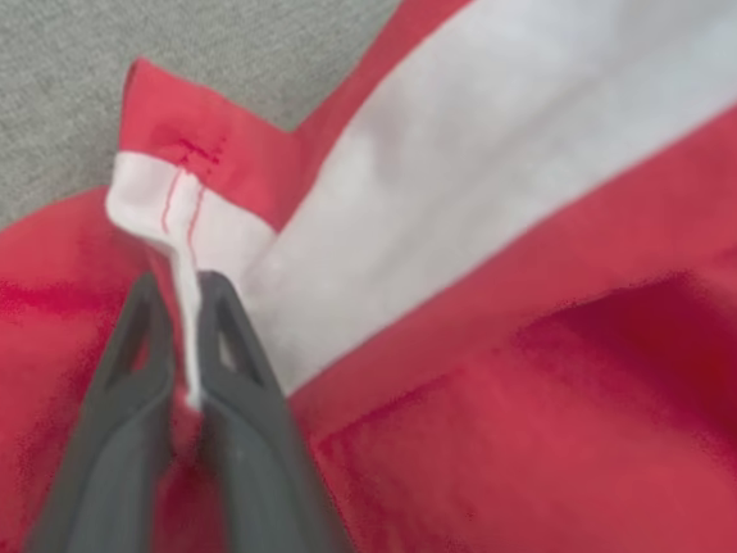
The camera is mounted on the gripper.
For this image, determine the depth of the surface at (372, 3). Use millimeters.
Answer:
164
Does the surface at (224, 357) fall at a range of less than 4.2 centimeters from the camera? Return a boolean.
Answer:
False
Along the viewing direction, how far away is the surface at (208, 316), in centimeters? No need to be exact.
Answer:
9
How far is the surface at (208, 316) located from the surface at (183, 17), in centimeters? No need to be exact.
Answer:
9
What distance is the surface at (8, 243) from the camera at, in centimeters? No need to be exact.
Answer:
10
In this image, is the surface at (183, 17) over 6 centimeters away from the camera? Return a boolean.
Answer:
True
